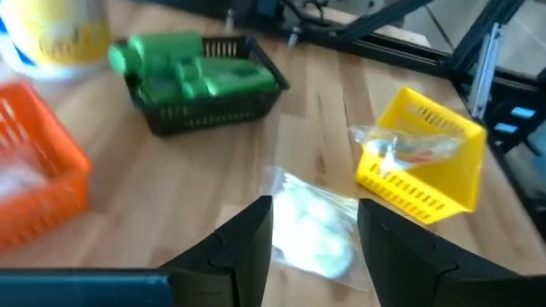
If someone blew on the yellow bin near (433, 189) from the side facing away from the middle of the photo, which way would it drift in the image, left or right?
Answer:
left
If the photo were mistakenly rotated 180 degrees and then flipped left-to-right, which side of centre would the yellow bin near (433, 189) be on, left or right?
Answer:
right
